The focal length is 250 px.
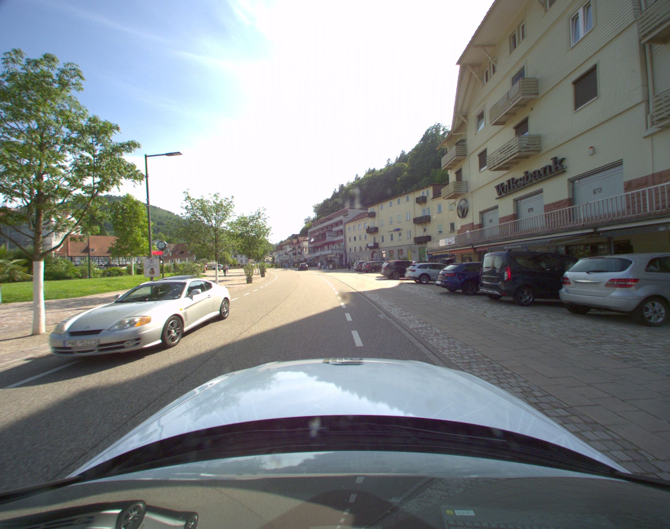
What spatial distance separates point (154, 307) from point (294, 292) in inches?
348

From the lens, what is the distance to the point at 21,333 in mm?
6666

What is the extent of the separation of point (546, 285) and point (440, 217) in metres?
38.8

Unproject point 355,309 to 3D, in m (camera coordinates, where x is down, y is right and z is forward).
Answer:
(1.56, 0.55, 8.52)

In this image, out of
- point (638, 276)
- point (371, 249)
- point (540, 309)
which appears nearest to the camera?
point (638, 276)

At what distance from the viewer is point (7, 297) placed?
1352 cm

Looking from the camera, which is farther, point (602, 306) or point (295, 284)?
point (295, 284)

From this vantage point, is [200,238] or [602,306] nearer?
[602,306]

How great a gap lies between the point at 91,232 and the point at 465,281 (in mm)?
13316

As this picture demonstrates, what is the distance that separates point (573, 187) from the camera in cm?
1331

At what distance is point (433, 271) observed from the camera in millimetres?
17276

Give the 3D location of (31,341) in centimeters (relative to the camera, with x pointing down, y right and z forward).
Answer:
(185, -736, 599)

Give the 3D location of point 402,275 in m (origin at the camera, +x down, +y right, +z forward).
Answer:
(1.08, 5.62, 22.43)

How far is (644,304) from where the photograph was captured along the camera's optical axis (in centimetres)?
527

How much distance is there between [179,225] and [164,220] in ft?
7.18

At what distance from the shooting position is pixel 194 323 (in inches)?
227

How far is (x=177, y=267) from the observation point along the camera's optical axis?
1174 cm

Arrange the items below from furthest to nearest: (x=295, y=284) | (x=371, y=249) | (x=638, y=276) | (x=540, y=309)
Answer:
(x=371, y=249) > (x=295, y=284) > (x=540, y=309) > (x=638, y=276)

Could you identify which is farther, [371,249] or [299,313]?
[371,249]

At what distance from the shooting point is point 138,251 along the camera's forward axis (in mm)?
30824

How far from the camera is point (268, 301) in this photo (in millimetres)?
10871

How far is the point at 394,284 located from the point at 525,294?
956 centimetres

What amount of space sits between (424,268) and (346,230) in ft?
179
